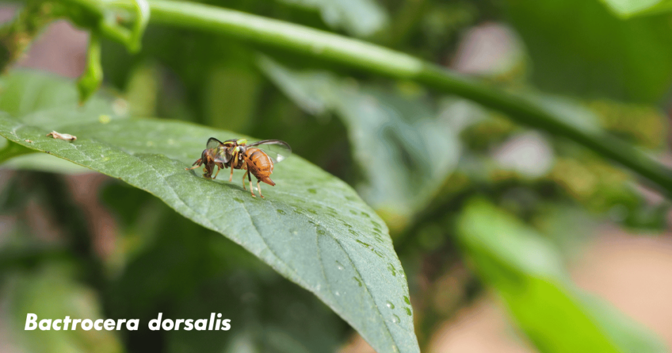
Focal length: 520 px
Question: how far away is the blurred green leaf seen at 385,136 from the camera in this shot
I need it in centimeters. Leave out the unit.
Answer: 7.9

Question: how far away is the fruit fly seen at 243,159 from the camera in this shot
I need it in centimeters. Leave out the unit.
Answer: 4.3

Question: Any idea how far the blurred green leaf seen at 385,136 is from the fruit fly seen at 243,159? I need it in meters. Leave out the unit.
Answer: 0.039

